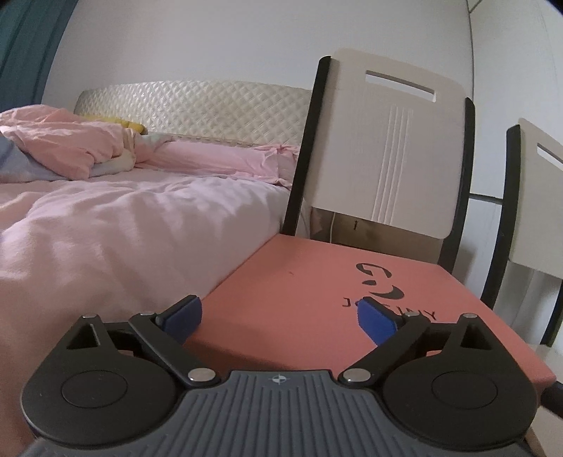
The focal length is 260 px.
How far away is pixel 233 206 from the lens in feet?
1.157

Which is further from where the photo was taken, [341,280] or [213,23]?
[213,23]

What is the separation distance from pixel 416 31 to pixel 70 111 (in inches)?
98.47

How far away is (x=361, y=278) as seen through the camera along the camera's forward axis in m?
0.275

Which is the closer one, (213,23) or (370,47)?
(370,47)

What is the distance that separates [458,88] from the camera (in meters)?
0.385

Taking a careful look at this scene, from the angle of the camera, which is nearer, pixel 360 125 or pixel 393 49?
pixel 360 125

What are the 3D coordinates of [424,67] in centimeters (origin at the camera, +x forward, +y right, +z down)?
(106.2, 79.6, -92.8)

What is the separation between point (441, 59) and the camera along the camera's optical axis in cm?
102.7

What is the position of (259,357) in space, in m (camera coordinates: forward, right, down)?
(0.127, -0.010, 0.062)

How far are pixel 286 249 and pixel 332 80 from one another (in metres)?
0.334

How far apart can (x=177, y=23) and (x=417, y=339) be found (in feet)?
6.526

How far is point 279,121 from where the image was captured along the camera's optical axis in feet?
3.778

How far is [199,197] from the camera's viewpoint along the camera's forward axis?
0.341 meters

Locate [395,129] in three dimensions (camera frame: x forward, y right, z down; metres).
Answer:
(0.421, 0.212, -0.196)

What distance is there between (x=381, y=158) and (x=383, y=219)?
10.9 cm

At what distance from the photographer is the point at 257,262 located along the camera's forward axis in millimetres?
287

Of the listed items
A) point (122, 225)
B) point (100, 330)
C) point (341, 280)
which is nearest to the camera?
point (100, 330)

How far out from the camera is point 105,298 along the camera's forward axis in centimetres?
11.1

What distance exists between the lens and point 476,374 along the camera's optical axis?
1.95 inches

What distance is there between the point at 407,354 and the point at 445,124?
19.68 inches

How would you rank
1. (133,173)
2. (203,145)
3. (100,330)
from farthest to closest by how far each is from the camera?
(203,145) → (133,173) → (100,330)

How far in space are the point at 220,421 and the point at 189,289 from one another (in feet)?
0.465
